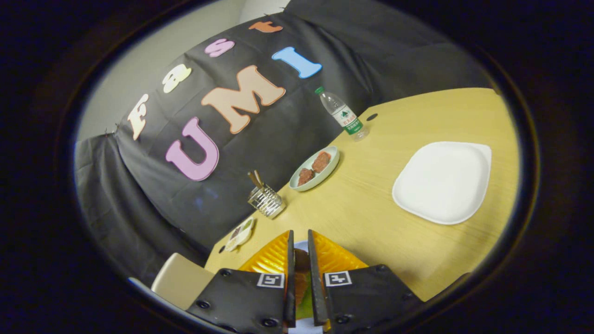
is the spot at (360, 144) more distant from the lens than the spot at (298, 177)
No.
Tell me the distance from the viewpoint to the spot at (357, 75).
72.7 cm.
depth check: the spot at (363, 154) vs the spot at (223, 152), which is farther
The spot at (223, 152).
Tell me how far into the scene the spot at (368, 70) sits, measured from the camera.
73.1 cm.
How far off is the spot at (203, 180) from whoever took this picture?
73.0 cm.
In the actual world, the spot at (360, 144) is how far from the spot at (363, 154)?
8.3 cm.
